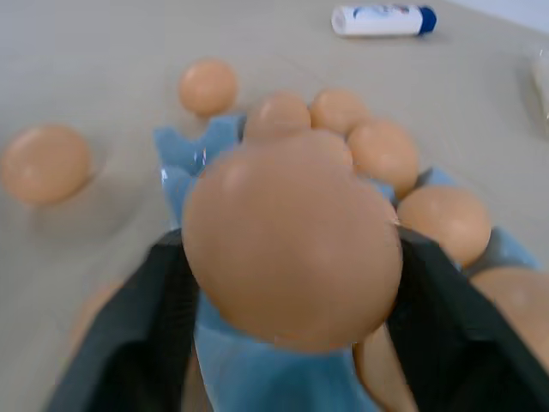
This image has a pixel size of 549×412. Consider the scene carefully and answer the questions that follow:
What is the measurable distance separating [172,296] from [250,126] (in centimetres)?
15.8

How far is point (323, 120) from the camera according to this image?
0.211 metres

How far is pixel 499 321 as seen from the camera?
0.202ft

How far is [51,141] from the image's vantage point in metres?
0.186

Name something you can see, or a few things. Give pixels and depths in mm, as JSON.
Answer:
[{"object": "egg", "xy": [292, 240], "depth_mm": 65}]

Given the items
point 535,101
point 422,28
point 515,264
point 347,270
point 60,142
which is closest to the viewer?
point 347,270

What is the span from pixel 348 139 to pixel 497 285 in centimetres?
10.2

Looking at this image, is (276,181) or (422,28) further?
(422,28)

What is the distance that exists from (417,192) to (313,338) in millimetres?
116

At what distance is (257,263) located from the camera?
65mm

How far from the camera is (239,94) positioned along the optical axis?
0.978 ft

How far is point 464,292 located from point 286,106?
16.3 cm

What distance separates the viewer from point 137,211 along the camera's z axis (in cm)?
19.8

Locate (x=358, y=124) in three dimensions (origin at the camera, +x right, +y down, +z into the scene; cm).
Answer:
(5.5, -4.9, 20.9)

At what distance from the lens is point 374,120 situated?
0.192m

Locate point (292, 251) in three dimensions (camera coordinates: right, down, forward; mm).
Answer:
(4, 9, 65)

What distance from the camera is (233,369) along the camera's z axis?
4.20 inches

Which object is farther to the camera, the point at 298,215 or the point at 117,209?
the point at 117,209
